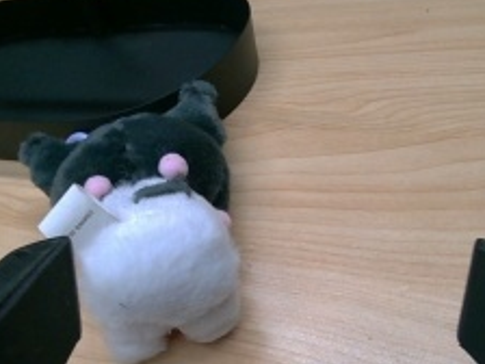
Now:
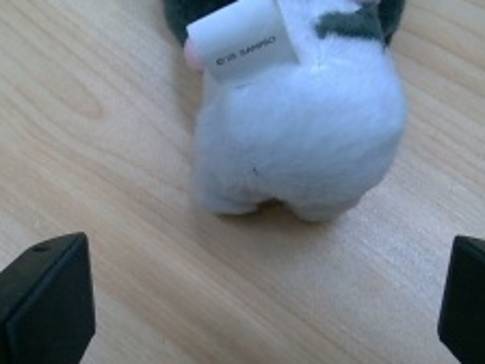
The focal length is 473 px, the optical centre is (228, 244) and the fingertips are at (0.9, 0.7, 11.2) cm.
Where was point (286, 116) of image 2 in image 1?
[121, 256]
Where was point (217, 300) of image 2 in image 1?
out of view
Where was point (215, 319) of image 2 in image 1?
out of view
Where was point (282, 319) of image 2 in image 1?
out of view
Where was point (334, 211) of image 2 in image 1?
[217, 322]
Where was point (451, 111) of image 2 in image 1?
[306, 226]
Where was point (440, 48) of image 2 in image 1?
[283, 191]
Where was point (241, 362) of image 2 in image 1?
out of view
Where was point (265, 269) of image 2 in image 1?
out of view
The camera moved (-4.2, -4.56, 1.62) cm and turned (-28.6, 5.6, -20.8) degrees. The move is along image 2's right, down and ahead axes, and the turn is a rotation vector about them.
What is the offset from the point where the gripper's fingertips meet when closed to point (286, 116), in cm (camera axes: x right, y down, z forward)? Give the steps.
In image 1: (121, 256)
Lens distortion: small
With the camera's turn undone = (121, 256) rotated by (28.6, -5.6, 20.8) degrees = (103, -55)
Disparity in x = 103 - 286 = -183 px
Pixels from centre = 103 - 228 = -125 px
Depth = (focal length * move right - pixels from centre * move ahead) / disparity = (473 * (-4.2) - (-125) * 1.62) / (-183) = (-1986.6 - (-202.5)) / (-183) = -1784.1 / (-183) = 9.7 cm
Right of the camera = (x - centre x) * depth / focal length = (286 - 228) * 9.7 / 473 = 1.2 cm
Down from the camera = (y - centre y) * depth / focal length = (116 - 244) * 9.7 / 473 = -2.6 cm
Offset = (right, down, depth) - fingertips = (1.2, -2.6, 9.7) - (0.9, 0.7, 11.2) = (0.3, -3.3, -1.5) cm
Would the fingertips close on that exact spot? no
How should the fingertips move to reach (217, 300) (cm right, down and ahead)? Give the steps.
In image 1: out of view, so can't triangulate
Depth by eye ~ 13.8 cm
Right of the camera = (x - centre x) * depth / focal length = (217 - 228) * 13.8 / 473 = -0.3 cm
Down from the camera = (y - centre y) * depth / focal length = (300 - 244) * 13.8 / 473 = 1.6 cm
Offset = (right, down, depth) - fingertips = (-0.3, 1.6, 13.8) - (0.9, 0.7, 11.2) = (-1.2, 0.9, 2.6) cm
Would the fingertips close on that exact spot? no
